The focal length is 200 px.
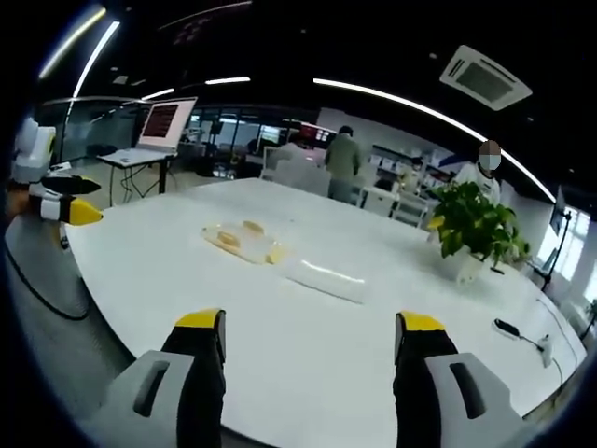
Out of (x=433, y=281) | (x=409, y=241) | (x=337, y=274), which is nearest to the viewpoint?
(x=337, y=274)

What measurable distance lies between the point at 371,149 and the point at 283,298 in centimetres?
566.0

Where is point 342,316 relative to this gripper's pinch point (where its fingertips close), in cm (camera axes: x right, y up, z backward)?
(4.9, -9.2, -17.2)

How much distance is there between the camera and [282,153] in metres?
2.50

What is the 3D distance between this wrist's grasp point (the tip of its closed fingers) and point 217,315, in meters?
0.07

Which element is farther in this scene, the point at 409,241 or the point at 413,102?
the point at 413,102

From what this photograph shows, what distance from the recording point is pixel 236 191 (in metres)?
0.86

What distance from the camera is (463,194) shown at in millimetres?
484

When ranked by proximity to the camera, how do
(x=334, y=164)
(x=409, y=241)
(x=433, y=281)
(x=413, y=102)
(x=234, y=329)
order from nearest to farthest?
(x=234, y=329) < (x=433, y=281) < (x=409, y=241) < (x=334, y=164) < (x=413, y=102)

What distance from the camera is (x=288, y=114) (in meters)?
4.77

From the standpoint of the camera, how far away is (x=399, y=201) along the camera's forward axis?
2.94m

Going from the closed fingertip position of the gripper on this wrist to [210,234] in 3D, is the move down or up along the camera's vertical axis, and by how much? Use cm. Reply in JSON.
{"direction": "up", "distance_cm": 3.8}

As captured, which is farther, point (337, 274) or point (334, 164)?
point (334, 164)

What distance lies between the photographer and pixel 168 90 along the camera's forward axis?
3.51 meters

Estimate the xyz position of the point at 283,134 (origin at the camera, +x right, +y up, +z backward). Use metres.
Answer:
(-0.608, 2.430, -4.759)

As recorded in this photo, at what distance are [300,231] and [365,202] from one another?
2708 mm

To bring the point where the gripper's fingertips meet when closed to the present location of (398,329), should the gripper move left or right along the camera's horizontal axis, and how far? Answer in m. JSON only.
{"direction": "right", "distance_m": 0.037}

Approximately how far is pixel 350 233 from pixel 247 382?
59.6 cm

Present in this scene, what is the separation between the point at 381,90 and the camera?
3.36 metres

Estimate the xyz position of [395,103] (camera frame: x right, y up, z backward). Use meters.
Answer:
(2.472, 3.468, -4.303)

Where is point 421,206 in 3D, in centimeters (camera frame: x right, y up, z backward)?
(187.9, 34.1, -283.6)

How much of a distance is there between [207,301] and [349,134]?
111.82 inches

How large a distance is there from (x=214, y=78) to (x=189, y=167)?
2606 millimetres

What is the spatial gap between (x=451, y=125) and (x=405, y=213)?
12.725 ft

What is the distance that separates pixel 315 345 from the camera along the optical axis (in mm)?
232

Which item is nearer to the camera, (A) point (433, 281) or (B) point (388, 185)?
(A) point (433, 281)

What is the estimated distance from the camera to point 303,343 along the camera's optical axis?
23.3cm
